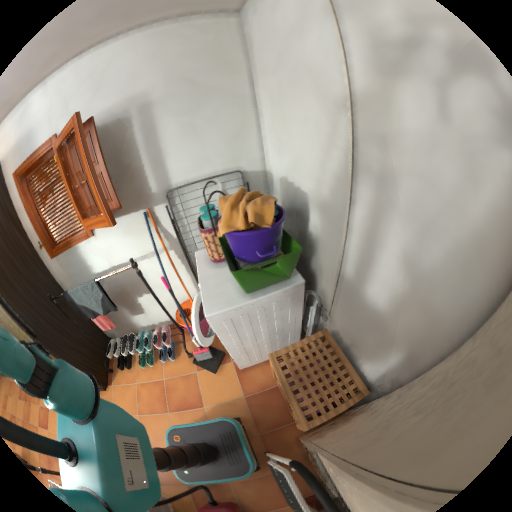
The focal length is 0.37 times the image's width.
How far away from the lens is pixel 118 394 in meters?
1.14

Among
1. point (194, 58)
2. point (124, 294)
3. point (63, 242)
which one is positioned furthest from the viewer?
point (124, 294)

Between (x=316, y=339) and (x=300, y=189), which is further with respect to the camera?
(x=316, y=339)

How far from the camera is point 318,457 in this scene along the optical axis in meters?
0.29

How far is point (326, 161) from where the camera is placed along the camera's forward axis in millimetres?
652

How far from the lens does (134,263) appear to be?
105.3 centimetres

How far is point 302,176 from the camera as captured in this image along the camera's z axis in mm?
868

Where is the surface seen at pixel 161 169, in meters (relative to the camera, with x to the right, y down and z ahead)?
(-0.617, -0.565, 1.034)

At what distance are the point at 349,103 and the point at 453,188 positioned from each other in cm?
39.1

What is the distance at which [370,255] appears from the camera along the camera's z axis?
0.60 meters

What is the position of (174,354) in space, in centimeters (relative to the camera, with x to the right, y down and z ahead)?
(-77.0, 93.1, 149.8)

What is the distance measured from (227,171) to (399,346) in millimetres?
1373

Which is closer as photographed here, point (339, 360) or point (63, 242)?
point (339, 360)

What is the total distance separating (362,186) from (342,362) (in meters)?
0.90

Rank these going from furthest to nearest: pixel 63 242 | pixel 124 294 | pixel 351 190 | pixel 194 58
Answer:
pixel 124 294, pixel 63 242, pixel 194 58, pixel 351 190

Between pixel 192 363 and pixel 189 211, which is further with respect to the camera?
pixel 192 363

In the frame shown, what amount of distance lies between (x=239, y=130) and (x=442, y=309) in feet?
4.53

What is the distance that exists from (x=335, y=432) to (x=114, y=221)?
1483 millimetres

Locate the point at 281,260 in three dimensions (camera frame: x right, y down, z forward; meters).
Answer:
(0.114, 0.020, 0.837)

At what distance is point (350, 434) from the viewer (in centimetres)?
32.4

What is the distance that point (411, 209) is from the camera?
1.231 ft

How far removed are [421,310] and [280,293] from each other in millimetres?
663

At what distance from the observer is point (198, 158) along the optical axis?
1083 millimetres
